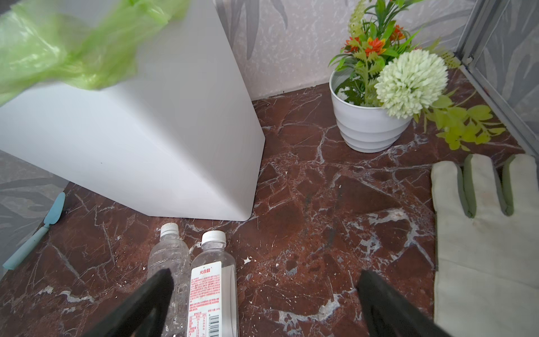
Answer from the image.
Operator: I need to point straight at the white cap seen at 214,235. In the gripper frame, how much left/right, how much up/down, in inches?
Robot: The gripper should go 3.0 inches left and 5.6 inches down.
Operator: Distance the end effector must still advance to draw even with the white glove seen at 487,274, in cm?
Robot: 7.4 centimetres in the pointing direction.
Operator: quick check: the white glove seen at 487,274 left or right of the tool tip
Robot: The white glove seen at 487,274? right.
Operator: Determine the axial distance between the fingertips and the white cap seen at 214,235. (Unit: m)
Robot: 0.172 metres along the approach axis.
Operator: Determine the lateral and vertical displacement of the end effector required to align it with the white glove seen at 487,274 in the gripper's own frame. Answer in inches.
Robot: You'd move 9.9 inches right and 4.0 inches down.
